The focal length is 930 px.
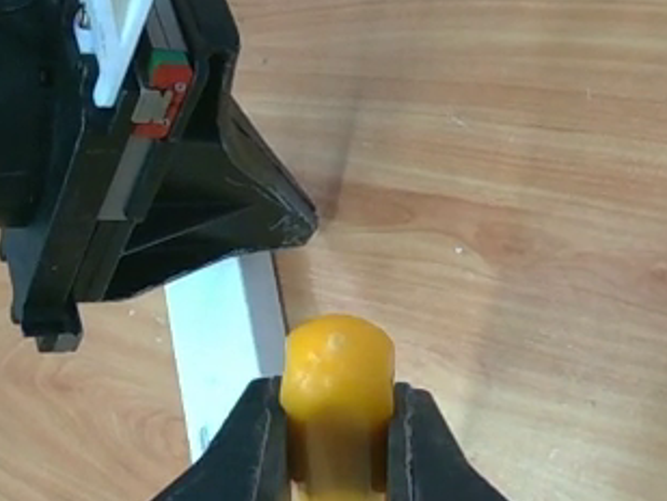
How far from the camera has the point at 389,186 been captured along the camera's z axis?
0.994 ft

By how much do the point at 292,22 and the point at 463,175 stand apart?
0.09m

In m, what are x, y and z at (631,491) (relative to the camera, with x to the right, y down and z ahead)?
(0.081, 0.065, 0.248)

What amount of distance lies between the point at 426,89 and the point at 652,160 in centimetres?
7.8

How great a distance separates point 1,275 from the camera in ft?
1.34

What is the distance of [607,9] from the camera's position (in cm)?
26.9

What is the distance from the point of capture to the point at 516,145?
0.28 metres

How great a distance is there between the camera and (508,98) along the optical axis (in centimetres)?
28.3

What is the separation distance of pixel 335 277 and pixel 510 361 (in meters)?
0.07

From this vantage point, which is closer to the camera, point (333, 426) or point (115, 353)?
point (333, 426)

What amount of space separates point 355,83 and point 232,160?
0.09m

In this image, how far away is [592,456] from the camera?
25.5 centimetres

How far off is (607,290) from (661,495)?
5.7cm

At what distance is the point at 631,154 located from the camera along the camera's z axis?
260 millimetres

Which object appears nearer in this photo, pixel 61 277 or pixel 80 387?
pixel 61 277

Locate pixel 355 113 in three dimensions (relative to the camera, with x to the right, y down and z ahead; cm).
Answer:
(0.7, -4.6, 31.4)

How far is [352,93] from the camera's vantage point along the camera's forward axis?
316 mm

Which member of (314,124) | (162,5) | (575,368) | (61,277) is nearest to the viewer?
(162,5)

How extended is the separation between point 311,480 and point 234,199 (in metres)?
0.14

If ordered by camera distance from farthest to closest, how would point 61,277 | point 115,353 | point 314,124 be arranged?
1. point 115,353
2. point 314,124
3. point 61,277

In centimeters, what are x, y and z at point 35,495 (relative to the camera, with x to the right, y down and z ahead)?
(-12.4, 10.2, 38.0)

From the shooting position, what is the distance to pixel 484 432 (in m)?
0.27

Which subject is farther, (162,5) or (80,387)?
(80,387)
